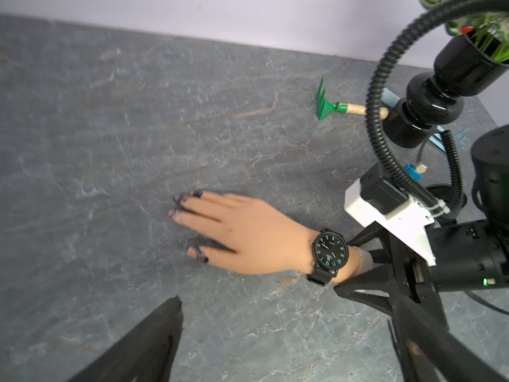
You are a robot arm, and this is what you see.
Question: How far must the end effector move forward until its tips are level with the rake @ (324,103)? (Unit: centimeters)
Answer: 37 centimeters.

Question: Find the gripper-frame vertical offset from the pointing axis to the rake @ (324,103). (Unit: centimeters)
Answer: 4 centimeters up.

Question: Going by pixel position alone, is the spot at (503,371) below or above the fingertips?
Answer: Below.

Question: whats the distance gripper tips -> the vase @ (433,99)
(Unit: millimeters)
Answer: 419 millimeters.

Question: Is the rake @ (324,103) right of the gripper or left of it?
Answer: Right.

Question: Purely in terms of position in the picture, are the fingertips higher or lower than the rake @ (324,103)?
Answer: Lower.

